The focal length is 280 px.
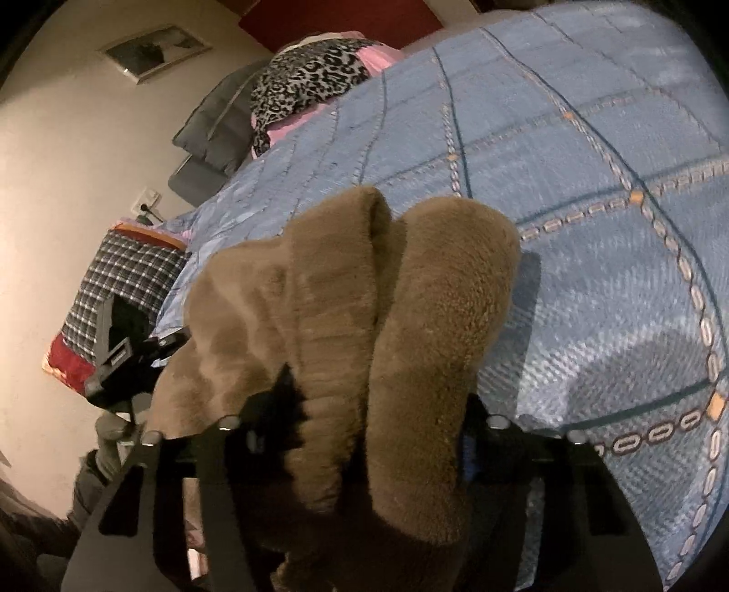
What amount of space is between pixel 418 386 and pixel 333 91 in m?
1.090

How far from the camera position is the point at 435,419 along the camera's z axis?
0.261ft

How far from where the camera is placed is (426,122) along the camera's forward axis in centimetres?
31.3

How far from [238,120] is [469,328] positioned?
6.165 ft

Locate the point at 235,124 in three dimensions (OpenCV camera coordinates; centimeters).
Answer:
(-76.7, -106.8, 134.1)

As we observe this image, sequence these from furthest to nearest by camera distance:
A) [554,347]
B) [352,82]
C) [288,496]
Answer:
1. [352,82]
2. [554,347]
3. [288,496]

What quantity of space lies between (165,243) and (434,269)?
3.568ft

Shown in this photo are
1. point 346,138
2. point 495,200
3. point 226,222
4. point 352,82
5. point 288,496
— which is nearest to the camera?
point 288,496

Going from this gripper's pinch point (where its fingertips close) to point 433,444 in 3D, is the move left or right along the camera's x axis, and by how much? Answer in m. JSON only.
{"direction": "right", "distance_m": 0.021}

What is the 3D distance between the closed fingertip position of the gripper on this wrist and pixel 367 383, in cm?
3.5

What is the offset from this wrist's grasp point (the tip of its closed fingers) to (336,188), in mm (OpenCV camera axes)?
(-35, -189, 235)

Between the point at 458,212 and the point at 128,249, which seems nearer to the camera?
the point at 458,212

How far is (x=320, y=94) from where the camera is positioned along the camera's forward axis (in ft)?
2.747

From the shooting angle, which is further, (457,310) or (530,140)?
(530,140)

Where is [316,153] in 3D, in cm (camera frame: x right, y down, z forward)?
(-9.2, -29.8, 51.6)

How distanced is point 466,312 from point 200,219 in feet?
3.440

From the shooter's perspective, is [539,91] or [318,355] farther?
[539,91]

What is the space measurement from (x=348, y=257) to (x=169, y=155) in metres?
1.774

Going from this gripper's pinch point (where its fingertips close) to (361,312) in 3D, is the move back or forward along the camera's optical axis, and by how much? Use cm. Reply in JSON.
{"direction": "back", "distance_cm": 2.5}

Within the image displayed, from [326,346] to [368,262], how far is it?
1.49 inches

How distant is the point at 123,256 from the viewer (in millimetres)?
648

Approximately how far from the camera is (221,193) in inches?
32.51

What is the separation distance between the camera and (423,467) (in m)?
0.074

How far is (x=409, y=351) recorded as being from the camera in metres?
0.089

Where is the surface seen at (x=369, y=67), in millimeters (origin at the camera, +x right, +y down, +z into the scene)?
(29, -841, 759)

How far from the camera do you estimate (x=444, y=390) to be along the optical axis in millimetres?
83

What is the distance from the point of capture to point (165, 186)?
1.172 m
